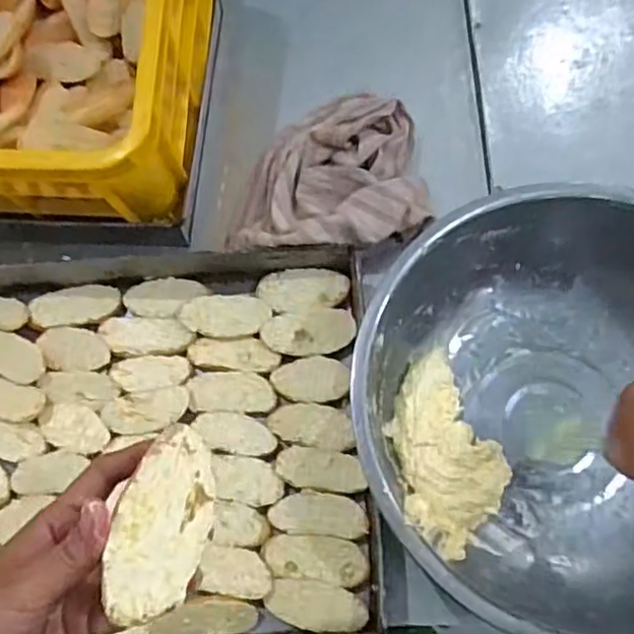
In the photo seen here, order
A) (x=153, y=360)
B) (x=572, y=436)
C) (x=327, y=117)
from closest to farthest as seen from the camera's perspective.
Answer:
(x=572, y=436)
(x=153, y=360)
(x=327, y=117)

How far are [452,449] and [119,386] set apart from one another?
0.334 m

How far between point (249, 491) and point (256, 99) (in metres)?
0.478

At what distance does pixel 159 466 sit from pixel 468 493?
0.361m

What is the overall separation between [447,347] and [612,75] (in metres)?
0.443

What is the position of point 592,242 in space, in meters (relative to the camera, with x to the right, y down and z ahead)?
(0.274, -0.074, 0.623)

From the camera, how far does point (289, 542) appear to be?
1.889 ft

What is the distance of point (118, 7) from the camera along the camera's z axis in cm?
67.7

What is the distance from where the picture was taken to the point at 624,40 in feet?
2.666

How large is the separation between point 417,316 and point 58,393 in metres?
0.367

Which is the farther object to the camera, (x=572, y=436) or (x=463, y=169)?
(x=463, y=169)

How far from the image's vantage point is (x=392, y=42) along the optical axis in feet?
2.681

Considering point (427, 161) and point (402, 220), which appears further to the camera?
point (427, 161)

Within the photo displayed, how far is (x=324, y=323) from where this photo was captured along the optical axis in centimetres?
65.6

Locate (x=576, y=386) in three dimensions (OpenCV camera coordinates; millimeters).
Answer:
(260, 70, 628)

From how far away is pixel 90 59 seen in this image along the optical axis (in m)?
0.648

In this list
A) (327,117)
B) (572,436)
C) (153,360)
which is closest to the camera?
(572,436)

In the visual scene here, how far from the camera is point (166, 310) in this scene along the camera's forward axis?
665 millimetres

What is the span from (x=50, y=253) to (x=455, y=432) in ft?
1.609

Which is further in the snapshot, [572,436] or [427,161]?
[427,161]

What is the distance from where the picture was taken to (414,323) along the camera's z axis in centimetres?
62.5

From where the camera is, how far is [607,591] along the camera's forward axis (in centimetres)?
54.3

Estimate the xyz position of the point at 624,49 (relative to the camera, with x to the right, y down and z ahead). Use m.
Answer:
(0.397, -0.346, 0.809)
